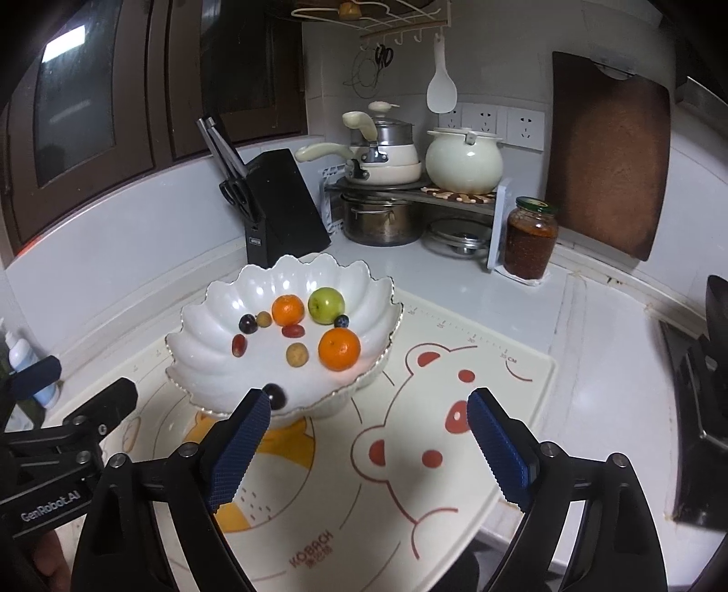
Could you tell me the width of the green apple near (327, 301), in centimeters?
I'd estimate 4.9 centimeters.
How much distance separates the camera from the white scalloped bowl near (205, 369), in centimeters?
The white scalloped bowl near (205, 369) sits about 29.8 centimeters away.
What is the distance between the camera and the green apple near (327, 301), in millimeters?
It's about 357 millimeters away.
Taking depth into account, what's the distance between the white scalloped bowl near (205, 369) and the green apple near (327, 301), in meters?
Looks like 0.178 meters.
